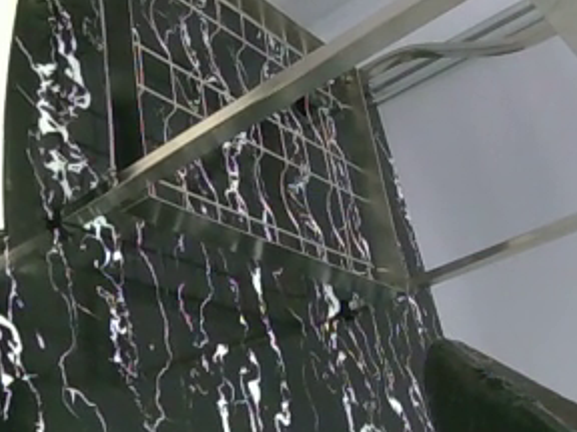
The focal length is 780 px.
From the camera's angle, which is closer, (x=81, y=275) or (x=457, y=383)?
(x=457, y=383)

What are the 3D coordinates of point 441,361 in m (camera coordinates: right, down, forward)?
(0.026, 0.025, 0.135)

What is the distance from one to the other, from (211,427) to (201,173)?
23.8cm

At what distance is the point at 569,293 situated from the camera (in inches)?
38.35

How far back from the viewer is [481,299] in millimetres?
1035

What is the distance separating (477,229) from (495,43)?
11.83 inches

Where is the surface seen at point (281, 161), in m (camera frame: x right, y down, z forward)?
(-0.010, -0.059, 0.853)

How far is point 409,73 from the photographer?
3.723ft

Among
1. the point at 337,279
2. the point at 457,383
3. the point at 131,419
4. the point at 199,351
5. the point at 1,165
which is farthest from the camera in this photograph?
the point at 337,279

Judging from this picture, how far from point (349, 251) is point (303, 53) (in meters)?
0.228

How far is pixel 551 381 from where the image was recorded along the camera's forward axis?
96.8cm

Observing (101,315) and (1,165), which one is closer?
(1,165)

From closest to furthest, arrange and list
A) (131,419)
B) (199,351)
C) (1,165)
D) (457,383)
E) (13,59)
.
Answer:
(457,383) < (1,165) < (131,419) < (13,59) < (199,351)

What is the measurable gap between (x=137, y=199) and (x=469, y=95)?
677 mm

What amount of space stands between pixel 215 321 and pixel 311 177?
11.12 inches

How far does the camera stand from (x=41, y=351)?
19.55 inches

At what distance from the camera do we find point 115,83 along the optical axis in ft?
1.925

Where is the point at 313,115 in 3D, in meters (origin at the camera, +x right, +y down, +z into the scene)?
(0.028, -0.122, 0.957)

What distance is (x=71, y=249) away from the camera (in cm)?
55.3

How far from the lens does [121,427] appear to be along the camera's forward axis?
1.736 ft

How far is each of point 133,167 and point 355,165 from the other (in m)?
0.498

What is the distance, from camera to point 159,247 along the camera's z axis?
2.080ft

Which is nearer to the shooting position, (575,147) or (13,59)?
(13,59)
